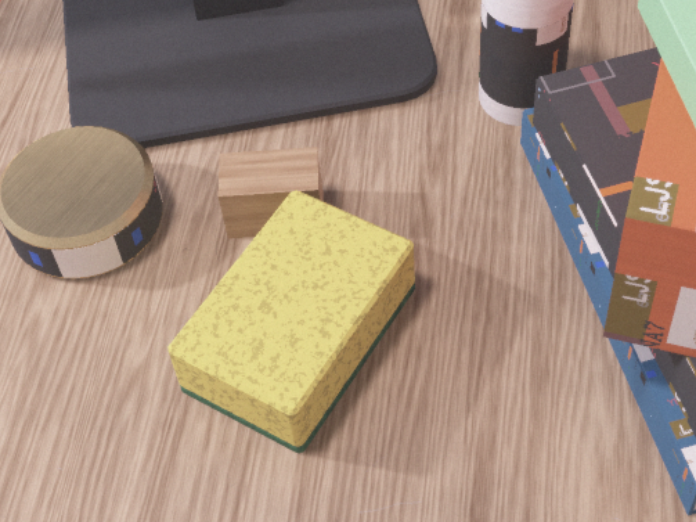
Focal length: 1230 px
What distance is there between the sponge at (295, 320) and the bottle at (525, 10) in cm?
Answer:
20.3 centimeters.
does the monitor at (141, 0) sit closer to the lens than the sponge at (295, 320) does
Answer:
No.
Let me check the distance from the monitor at (141, 0) to the spot at pixel (212, 58). [cm]
Answer:
7.3 centimeters.
If I'm looking through this camera, how far away is the spot at pixel (613, 194) in cm?
Answer:
59.3 centimeters.
Please compare the spot at pixel (212, 58) and the spot at pixel (483, 456) and say which is nearer to the camera.
Answer:
The spot at pixel (483, 456).
In this picture, how far from the camera is the bottle at (525, 10) in cm?
Answer:
63.4 centimeters.
